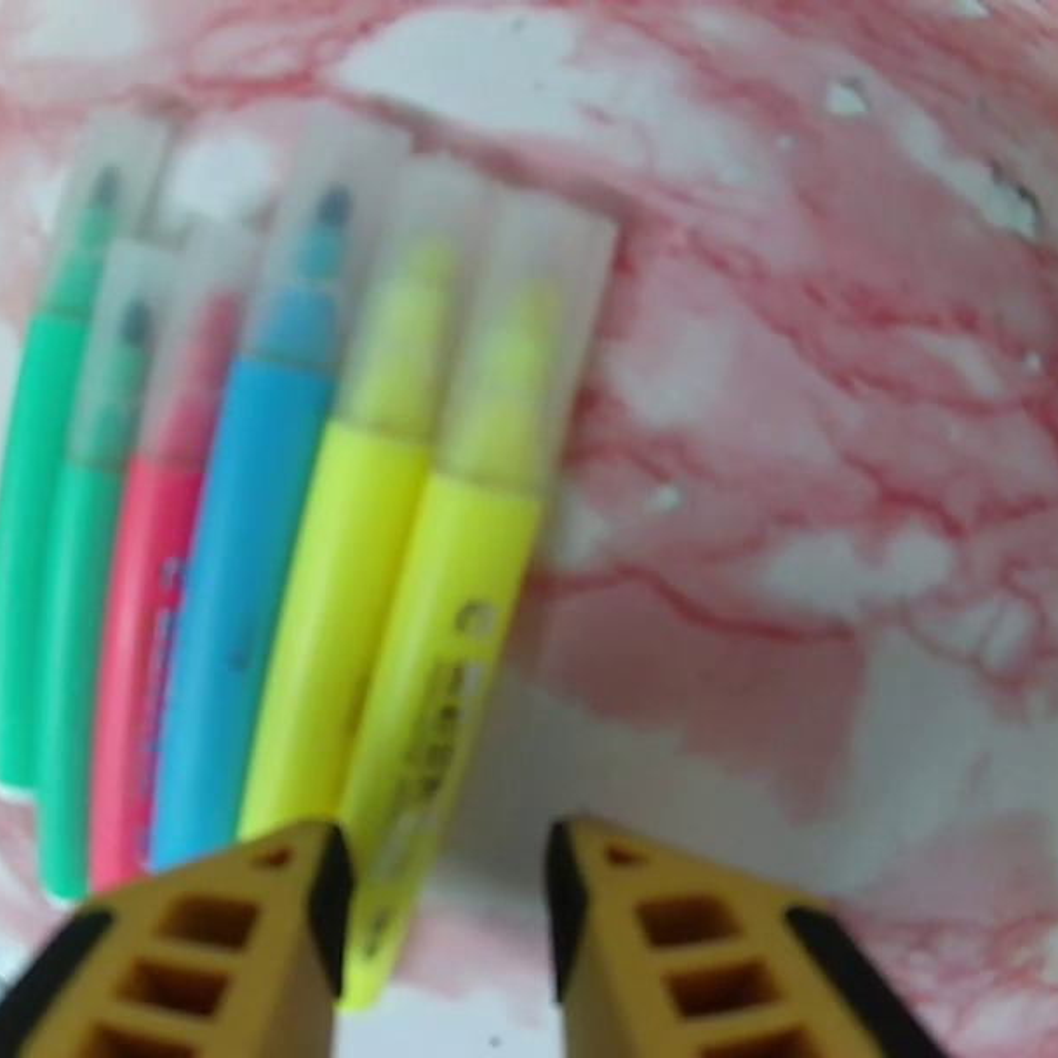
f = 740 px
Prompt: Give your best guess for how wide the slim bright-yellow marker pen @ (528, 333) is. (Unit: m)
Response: 0.014 m

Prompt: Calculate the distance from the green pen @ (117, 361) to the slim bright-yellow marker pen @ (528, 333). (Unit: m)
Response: 0.065 m

